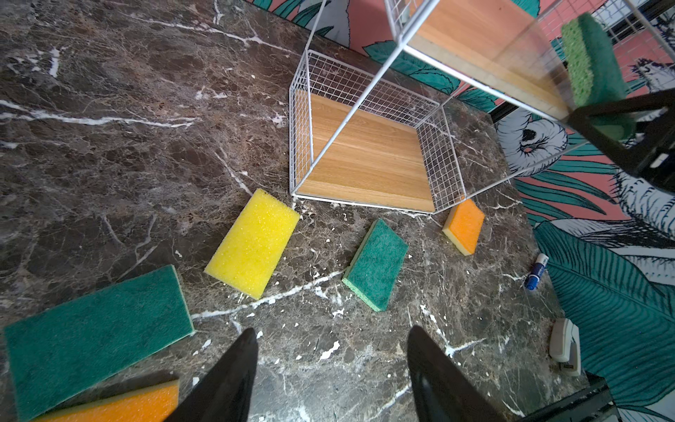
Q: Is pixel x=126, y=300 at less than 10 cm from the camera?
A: No.
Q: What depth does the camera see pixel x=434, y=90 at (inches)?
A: Maybe 27.0 in.
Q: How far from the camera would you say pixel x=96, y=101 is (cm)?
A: Approximately 28.6 cm.
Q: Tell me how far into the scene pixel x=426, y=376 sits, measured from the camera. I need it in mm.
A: 78 mm from the camera.
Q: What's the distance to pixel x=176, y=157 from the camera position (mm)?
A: Close to 305 mm.
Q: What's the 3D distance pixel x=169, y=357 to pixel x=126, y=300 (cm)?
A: Just about 6.8 cm.
